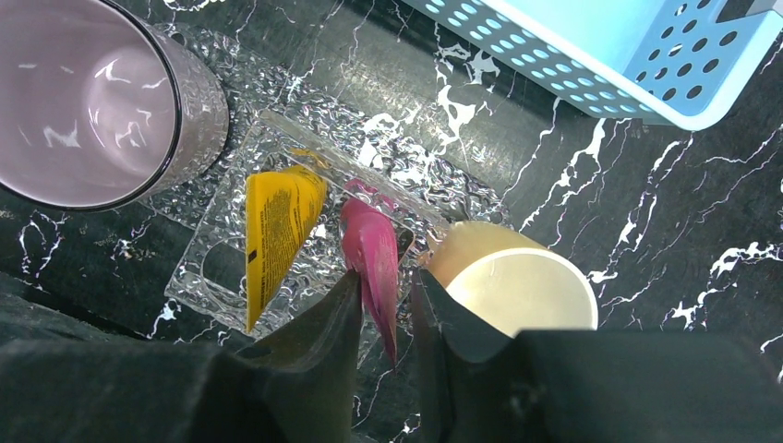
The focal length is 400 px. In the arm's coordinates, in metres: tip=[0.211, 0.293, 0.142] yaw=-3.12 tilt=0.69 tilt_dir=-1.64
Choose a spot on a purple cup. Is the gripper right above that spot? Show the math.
Purple cup: pixel (115, 108)
Where the gripper would land: (371, 272)
Offset right in the image ≈ -0.144 m
Offset up in the image ≈ 0.070 m
Image right, in the arm's axes = (cos(yaw), sin(yaw)) = (cos(-3.12), sin(-3.12)) = (-1.000, -0.022)
Image up, in the arm's axes = (-sin(yaw), cos(yaw)) = (0.022, -1.000)
Move = offset right * image right + offset up * image up = -0.144 * (-1.000, -0.022) + 0.070 * (0.022, -1.000) = (0.146, -0.067) m
New position = tip + move = (0.211, 0.293) + (0.146, -0.067) = (0.357, 0.226) m
Distance to move = sqrt(0.146^2 + (-0.067)^2) = 0.161 m
Lined up (within 0.02 m)? 0.161 >= 0.02, so no
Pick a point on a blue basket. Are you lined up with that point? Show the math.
Blue basket: pixel (637, 59)
Where the gripper would land: (371, 272)
Offset right in the image ≈ 0.179 m
Offset up in the image ≈ 0.104 m
Image right, in the arm's axes = (cos(yaw), sin(yaw)) = (cos(-3.12), sin(-3.12)) = (-1.000, -0.022)
Image up, in the arm's axes = (-sin(yaw), cos(yaw)) = (0.022, -1.000)
Move = offset right * image right + offset up * image up = 0.179 * (-1.000, -0.022) + 0.104 * (0.022, -1.000) = (-0.177, -0.108) m
New position = tip + move = (0.211, 0.293) + (-0.177, -0.108) = (0.034, 0.185) m
Distance to move = sqrt((-0.177)^2 + (-0.108)^2) = 0.207 m
Lined up (within 0.02 m)? 0.207 >= 0.02, so no
